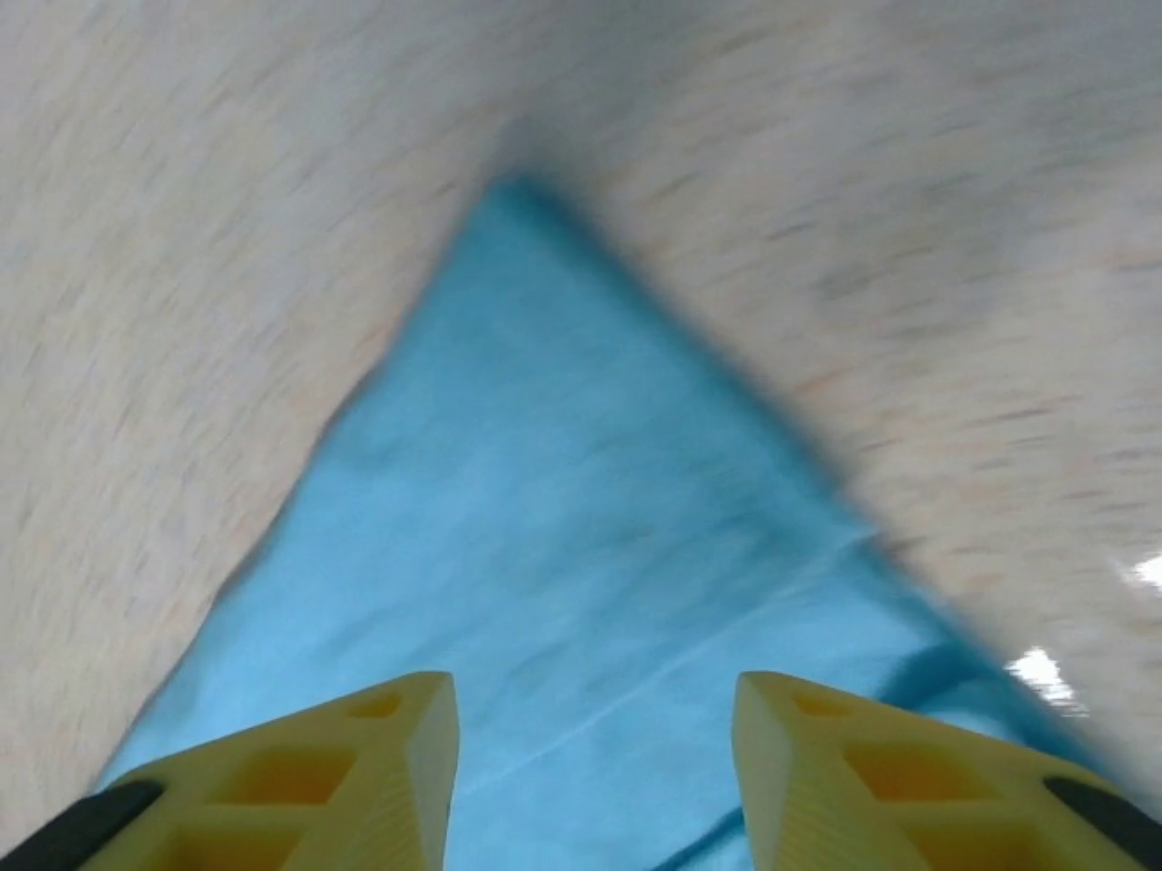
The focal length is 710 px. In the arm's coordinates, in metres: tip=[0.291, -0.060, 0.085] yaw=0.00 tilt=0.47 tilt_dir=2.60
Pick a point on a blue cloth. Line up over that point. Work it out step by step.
Blue cloth: at (551, 508)
Spot straight below the gripper: (726, 528)
Error right in the image ≈ -0.044 m
Error up in the image ≈ -0.001 m
Image right, in the arm's axes = (cos(yaw), sin(yaw)) = (cos(0.00), sin(0.00)) = (1.000, 0.000)
Image up, in the arm's axes = (-sin(yaw), cos(yaw)) = (0.000, 1.000)
Move = error right × image right + error up × image up = -0.044 × (1.000, 0.000) + (-0.001) × (0.000, 1.000) = (-0.044, -0.001) m
Goal = tip + move = (0.291, -0.060) + (-0.044, -0.001) = (0.247, -0.061) m
Distance to move = √((-0.044)² + (-0.001)²) = 0.044 m
Already lined up (within 0.02 m)? 0.044 ≥ 0.02, so no
